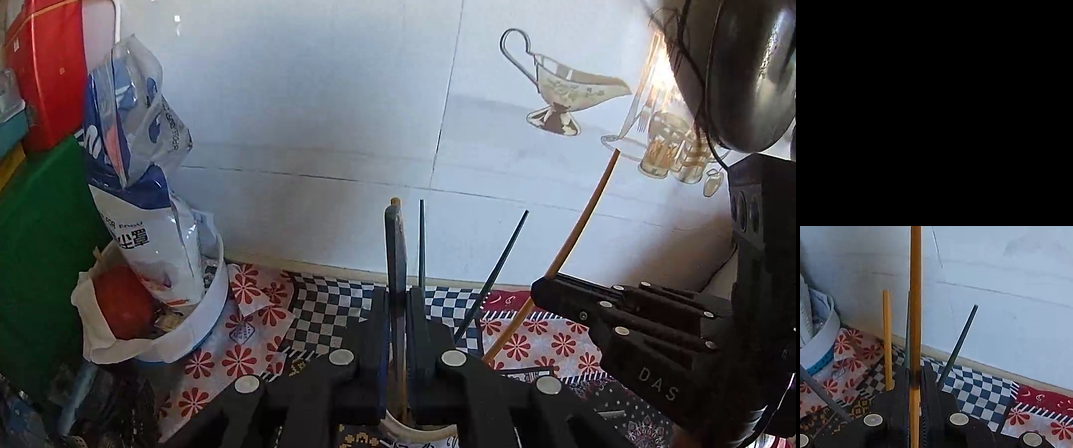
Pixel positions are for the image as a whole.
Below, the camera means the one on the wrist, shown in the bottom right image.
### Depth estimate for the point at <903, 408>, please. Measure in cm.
Close to 8.9cm.

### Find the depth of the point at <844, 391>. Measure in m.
Close to 0.361m.

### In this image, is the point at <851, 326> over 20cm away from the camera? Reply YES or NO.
YES

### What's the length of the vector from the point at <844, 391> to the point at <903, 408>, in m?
Estimated: 0.310m.

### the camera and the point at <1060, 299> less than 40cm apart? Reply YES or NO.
YES

